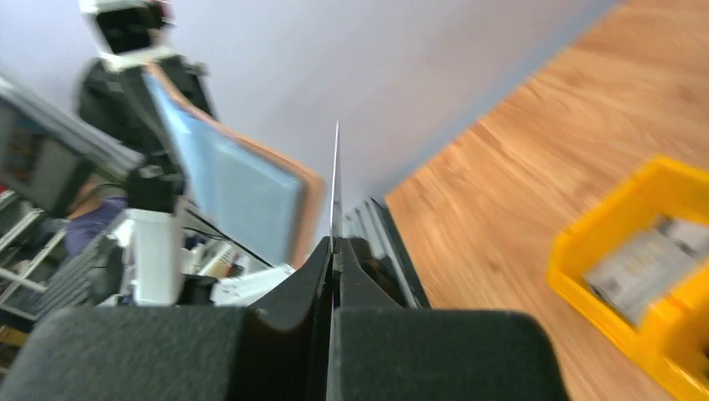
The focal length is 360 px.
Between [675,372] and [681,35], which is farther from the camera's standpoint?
[681,35]

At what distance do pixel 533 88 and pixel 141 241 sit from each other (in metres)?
0.72

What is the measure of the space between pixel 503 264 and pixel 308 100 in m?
0.48

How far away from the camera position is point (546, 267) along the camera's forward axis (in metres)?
0.47

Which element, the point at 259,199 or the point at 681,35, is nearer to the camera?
the point at 259,199

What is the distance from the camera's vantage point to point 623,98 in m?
0.55

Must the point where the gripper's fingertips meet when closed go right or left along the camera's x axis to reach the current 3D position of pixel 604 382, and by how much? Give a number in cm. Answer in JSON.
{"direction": "right", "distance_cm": 26.0}

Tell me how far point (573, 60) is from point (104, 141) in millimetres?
915

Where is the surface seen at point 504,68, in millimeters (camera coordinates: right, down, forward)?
(328, -279, 765)

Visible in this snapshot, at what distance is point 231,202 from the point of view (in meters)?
0.23

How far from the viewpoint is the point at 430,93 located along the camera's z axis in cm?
77.2

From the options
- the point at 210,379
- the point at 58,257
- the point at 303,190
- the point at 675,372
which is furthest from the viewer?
the point at 58,257

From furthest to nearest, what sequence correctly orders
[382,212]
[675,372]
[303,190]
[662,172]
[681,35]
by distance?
[382,212]
[681,35]
[662,172]
[675,372]
[303,190]

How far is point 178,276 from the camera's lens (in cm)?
51.5

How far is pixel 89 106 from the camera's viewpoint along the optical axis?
365mm

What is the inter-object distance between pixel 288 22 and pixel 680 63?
0.62m

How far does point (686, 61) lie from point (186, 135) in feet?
2.19

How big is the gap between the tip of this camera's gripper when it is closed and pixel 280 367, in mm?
100

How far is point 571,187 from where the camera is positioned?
515 millimetres

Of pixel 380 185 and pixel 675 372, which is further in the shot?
pixel 380 185

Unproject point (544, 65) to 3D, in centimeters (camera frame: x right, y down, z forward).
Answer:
(39.1, -26.9, 72.2)

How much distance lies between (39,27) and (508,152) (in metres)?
0.84

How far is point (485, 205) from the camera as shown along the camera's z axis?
608 millimetres

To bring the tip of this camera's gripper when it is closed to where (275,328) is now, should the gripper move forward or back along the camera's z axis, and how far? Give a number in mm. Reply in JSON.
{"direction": "back", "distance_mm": 107}

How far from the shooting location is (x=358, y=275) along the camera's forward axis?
0.325 feet

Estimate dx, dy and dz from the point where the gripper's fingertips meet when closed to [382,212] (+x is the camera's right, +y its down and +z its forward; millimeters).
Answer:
(77, 13, 672)

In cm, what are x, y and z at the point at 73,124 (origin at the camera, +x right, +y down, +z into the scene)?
(-53.0, -14.2, 68.1)
